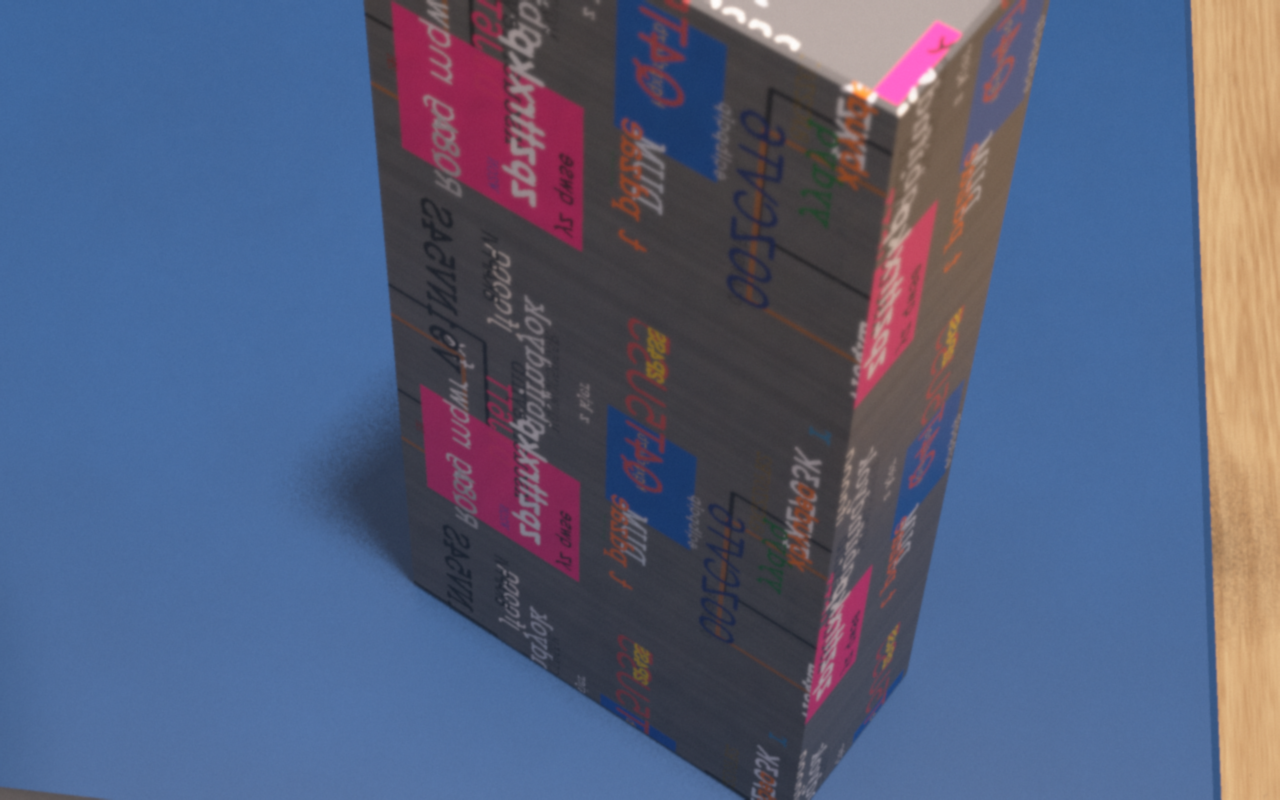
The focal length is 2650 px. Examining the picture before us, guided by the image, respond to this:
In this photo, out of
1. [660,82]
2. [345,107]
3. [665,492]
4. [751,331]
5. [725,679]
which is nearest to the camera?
[660,82]

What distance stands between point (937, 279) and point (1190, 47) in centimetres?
24.2

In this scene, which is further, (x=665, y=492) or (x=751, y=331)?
(x=665, y=492)

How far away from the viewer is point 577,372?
0.411m

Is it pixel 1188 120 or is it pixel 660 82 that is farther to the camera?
pixel 1188 120

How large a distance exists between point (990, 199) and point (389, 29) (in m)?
0.089

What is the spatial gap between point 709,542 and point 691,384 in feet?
0.128

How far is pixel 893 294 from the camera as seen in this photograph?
35.8 centimetres

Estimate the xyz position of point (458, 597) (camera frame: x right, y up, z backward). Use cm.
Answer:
(-3.4, -3.7, -49.6)

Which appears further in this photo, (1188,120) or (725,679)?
(1188,120)

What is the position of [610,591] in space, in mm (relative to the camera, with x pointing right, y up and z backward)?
(-5, -33, -456)

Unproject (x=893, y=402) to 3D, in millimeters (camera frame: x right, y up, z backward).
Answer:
(37, 0, -387)

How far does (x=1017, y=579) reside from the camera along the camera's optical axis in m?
0.509

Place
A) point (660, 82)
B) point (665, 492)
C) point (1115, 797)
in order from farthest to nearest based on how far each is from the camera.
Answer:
1. point (1115, 797)
2. point (665, 492)
3. point (660, 82)

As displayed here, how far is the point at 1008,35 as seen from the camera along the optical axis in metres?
0.342

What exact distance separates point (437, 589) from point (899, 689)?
89mm

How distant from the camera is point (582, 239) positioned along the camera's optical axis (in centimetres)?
38.4

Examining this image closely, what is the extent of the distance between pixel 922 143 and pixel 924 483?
0.349ft

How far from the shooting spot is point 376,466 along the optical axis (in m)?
0.521

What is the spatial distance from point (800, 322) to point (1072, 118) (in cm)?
23.1

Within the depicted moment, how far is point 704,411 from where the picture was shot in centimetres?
39.6

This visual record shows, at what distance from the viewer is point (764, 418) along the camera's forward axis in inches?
15.23

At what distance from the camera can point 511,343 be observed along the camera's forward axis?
418 mm
